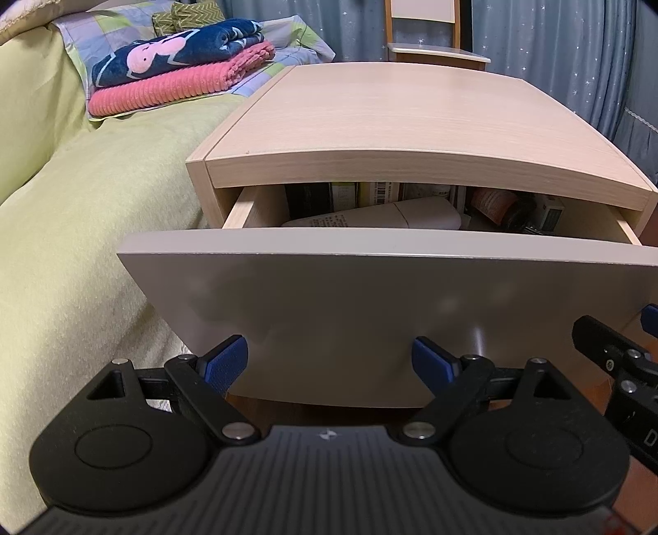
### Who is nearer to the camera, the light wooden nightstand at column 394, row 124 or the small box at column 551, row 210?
light wooden nightstand

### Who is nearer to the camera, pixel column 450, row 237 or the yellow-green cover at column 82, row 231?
pixel column 450, row 237

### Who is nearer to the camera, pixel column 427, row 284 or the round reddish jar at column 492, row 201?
pixel column 427, row 284

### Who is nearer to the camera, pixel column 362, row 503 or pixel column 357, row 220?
pixel column 362, row 503

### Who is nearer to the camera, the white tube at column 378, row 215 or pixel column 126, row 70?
white tube at column 378, row 215

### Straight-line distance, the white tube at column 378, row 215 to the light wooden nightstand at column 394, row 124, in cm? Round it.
8

